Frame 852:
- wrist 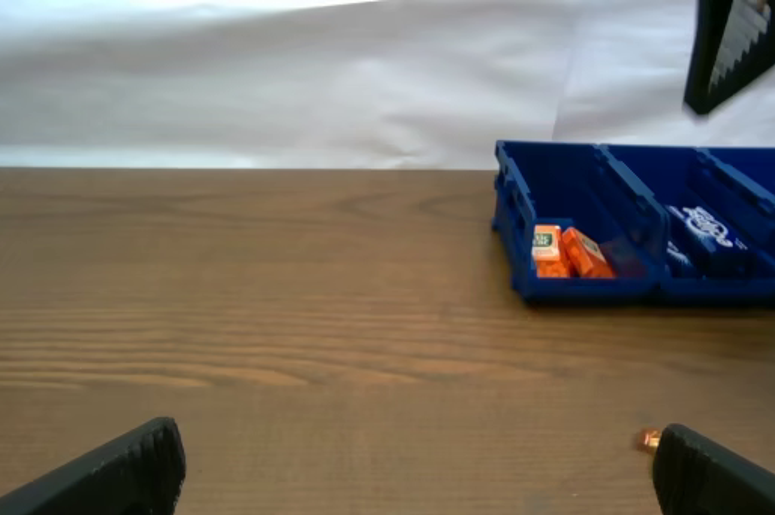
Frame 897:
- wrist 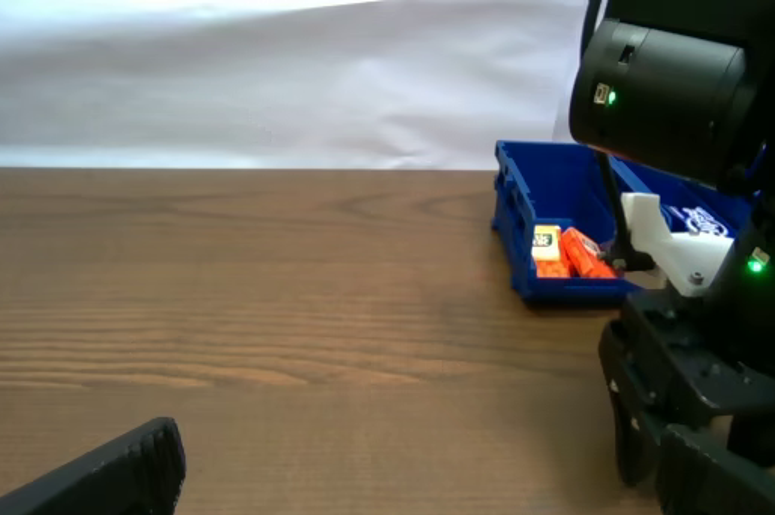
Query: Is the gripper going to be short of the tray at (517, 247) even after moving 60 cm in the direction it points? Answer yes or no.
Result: no
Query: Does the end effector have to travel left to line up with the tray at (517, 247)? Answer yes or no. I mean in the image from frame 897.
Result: no
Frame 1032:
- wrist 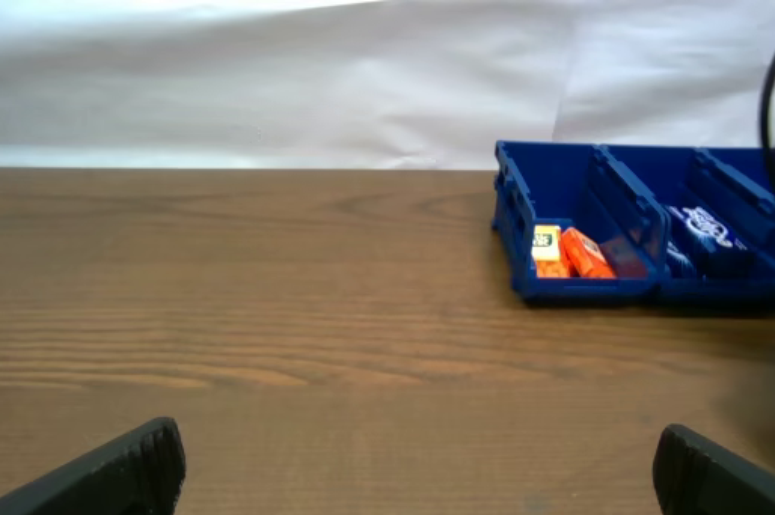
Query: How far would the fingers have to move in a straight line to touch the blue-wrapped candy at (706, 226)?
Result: 40.2 cm
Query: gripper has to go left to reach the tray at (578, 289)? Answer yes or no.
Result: no
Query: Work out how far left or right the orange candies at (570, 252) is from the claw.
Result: right 11.4 cm
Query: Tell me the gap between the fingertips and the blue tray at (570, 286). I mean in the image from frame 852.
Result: 29.9 cm
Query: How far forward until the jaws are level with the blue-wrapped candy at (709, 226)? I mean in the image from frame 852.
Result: 32.4 cm
